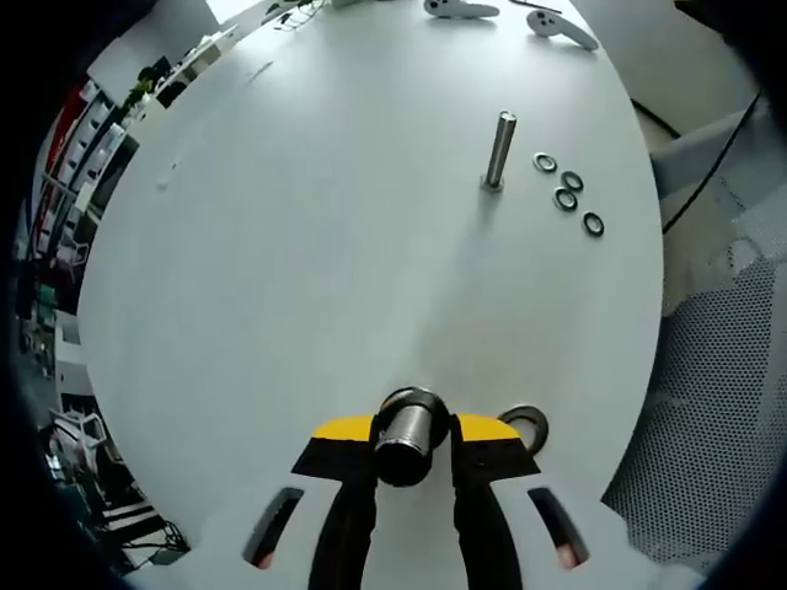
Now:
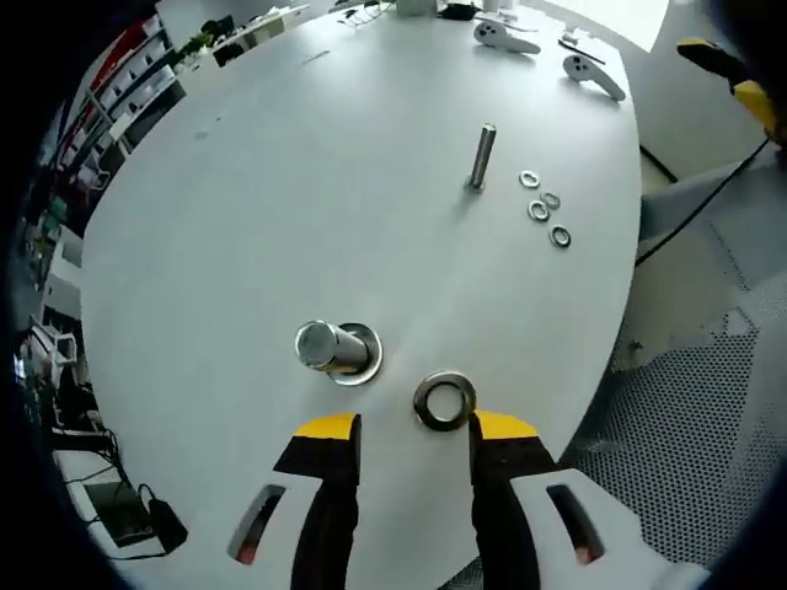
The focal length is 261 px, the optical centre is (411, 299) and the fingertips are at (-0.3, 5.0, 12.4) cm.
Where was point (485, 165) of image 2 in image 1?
[503, 159]
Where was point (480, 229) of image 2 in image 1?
[511, 234]
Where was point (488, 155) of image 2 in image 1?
[507, 148]
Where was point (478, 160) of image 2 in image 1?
[496, 155]
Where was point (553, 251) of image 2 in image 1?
[589, 241]
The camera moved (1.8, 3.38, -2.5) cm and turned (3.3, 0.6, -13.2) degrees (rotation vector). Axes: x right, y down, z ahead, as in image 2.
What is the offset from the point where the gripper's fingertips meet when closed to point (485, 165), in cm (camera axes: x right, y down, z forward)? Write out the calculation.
In image 1: (503, 159)
Lens distortion: too large to triangulate
Depth by eye ~ 16.0 cm
Right of the camera ~ 5.1 cm
Down from the camera ~ -9.4 cm
From the fingertips = (right, down, depth) - fingertips = (5.1, -9.4, 16.0) - (-0.3, 5.0, 12.4) = (5.4, -14.4, 3.6) cm
Between the fingers? no
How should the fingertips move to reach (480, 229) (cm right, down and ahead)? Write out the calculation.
In image 1: (511, 234)
Lens distortion: small
Without the rotation = (511, 234) rotated by (-3.3, -0.6, 13.2) degrees = (517, 274)
Parallax in y = 274 - 229 = 45 px
Pixels from centre = 274 - 299 = -25 px
Depth = (focal length * move down - pixels from centre * move ahead) / parallax = (261 * 3.38 - (-25) * (-2.5)) / 45 = (882.18 - 62.5) / 45 = 819.68 / 45 = 18.2 cm
Right of the camera ~ 5.0 cm
Down from the camera ~ -5.2 cm
From the fingertips = (right, down, depth) - fingertips = (5.0, -5.2, 18.2) - (-0.3, 5.0, 12.4) = (5.3, -10.2, 5.8) cm
Between the fingers? no
